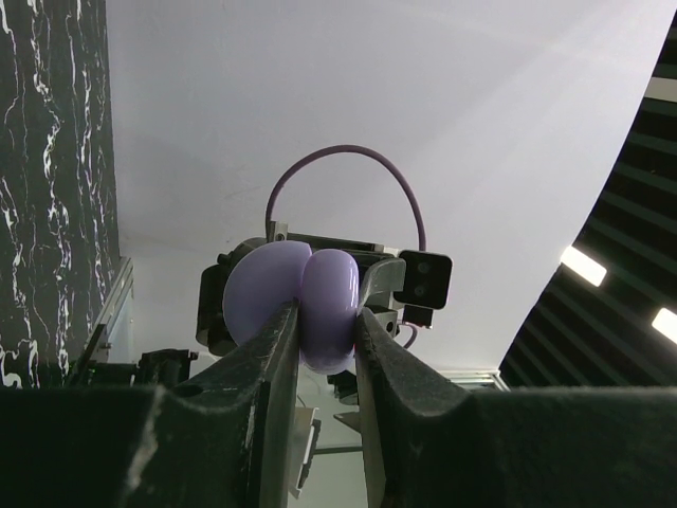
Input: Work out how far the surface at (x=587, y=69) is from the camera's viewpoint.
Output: It's 0.748 meters away.
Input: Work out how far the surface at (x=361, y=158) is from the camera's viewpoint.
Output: It's 0.752 meters away.
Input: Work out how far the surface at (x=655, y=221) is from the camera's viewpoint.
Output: It's 1.921 meters away.
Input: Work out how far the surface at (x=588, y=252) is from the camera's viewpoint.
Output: It's 2.264 meters away.
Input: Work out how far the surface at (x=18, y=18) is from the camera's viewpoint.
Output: It's 0.333 meters away.
